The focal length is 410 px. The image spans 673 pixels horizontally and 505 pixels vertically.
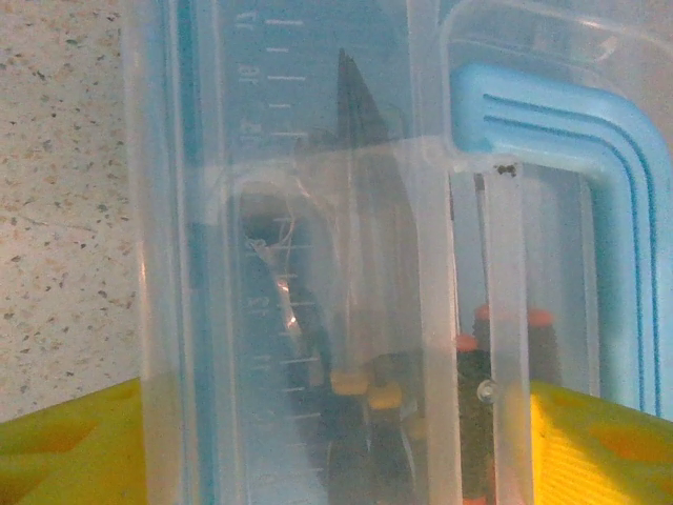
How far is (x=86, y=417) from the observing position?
7.2cm

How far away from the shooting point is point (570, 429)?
2.73 inches

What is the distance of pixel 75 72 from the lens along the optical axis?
0.174m

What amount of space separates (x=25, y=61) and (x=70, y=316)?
0.108 metres

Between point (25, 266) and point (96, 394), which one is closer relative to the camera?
point (96, 394)

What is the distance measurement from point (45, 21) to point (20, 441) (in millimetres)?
180

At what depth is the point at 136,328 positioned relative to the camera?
18.0 centimetres

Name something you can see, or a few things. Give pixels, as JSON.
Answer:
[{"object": "blue handle", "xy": [573, 158]}]

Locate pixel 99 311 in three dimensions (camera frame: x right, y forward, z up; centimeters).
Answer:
(-10.3, 17.6, -2.6)

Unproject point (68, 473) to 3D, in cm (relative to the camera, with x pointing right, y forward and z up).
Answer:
(-3.9, 5.8, -3.2)

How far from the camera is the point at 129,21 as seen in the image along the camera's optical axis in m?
0.179

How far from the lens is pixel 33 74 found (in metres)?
0.170

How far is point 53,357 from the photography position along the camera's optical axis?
6.73 inches

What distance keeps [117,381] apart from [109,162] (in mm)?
96

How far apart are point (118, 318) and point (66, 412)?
0.116 meters

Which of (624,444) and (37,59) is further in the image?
(37,59)

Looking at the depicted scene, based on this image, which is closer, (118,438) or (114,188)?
(118,438)

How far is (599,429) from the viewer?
68 mm
